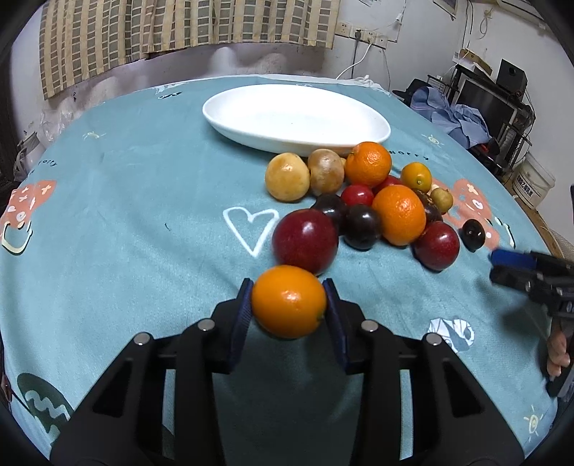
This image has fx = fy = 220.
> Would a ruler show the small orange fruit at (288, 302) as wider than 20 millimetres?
Yes
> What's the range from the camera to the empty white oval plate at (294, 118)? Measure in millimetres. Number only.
295
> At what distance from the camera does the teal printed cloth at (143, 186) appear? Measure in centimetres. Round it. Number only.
17
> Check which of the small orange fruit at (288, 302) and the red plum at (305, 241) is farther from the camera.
red plum
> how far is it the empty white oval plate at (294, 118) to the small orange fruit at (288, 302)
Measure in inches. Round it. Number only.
11
